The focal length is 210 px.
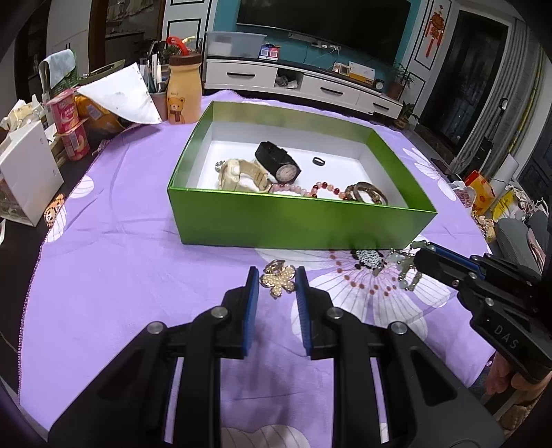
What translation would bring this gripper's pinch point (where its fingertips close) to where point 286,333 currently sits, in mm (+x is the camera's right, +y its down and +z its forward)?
(9, 62, 29)

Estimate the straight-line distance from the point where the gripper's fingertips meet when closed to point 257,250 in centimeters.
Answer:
7.9

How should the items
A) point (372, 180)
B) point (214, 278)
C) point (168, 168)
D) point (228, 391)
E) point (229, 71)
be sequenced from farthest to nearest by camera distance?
point (229, 71) → point (372, 180) → point (168, 168) → point (214, 278) → point (228, 391)

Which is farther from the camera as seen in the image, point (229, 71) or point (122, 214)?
point (229, 71)

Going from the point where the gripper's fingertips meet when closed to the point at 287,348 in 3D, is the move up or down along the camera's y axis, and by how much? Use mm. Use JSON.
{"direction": "down", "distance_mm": 72}

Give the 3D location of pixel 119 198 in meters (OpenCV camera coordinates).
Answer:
(-0.195, -0.025, 0.211)

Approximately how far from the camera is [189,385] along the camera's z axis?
0.140 feet

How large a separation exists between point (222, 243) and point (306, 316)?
0.440 feet

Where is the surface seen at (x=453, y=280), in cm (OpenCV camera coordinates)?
(11.8, 4.1, 9.9)

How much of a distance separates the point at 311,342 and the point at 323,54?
7.613 ft

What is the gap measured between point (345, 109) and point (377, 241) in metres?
2.06

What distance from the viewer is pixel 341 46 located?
4.945ft

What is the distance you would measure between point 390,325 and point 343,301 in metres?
0.13

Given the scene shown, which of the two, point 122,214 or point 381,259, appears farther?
point 381,259

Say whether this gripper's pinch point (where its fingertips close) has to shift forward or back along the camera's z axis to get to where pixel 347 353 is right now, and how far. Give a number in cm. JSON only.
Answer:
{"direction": "back", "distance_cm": 7.4}

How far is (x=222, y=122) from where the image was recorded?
11.76 inches

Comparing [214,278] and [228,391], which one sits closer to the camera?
[228,391]

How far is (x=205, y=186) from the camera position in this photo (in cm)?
25.0

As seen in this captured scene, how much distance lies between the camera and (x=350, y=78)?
1.70 meters

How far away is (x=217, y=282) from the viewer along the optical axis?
17.8 cm

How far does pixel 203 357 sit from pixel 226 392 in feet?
0.35

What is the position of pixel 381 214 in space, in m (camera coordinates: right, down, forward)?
(0.100, -0.003, 0.183)

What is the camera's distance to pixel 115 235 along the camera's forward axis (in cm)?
18.0

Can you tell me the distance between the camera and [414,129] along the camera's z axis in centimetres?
231.5

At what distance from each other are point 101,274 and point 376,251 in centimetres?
30.6

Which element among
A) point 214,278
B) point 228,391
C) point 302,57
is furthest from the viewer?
point 302,57

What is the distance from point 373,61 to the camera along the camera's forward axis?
1636 mm
